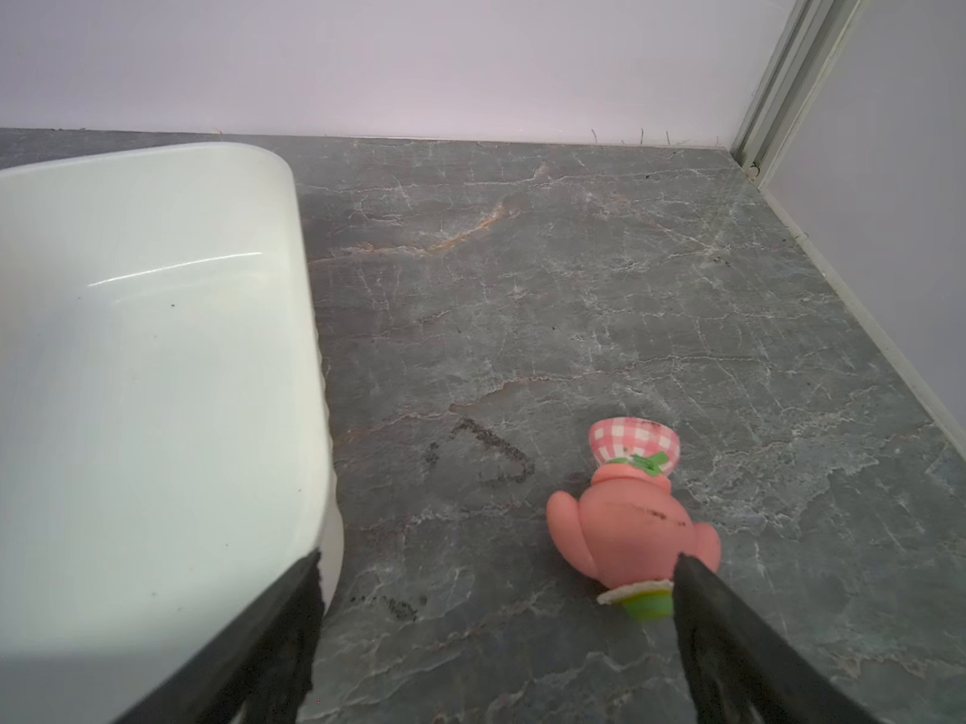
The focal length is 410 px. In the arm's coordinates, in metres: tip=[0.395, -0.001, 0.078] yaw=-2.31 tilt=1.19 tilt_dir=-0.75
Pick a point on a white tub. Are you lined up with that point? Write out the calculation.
White tub: pixel (121, 458)
Going straight down, the gripper lands at: (489, 633)
Error right in the image: about -0.159 m
Error up in the image: about 0.060 m
Image right, in the arm's axes = (cos(yaw), sin(yaw)) = (cos(-2.31), sin(-2.31)) = (-0.674, -0.739)
Image up, in the arm's axes = (-sin(yaw), cos(yaw)) = (0.739, -0.674)
Move = error right * image right + error up * image up = -0.159 * (-0.674, -0.739) + 0.060 * (0.739, -0.674) = (0.152, 0.077) m
Target = tip + move = (0.395, -0.001) + (0.152, 0.077) = (0.547, 0.076) m
Length of the move = sqrt(0.152^2 + 0.077^2) = 0.170 m
Lined up (within 0.02 m)? 0.170 >= 0.02, so no
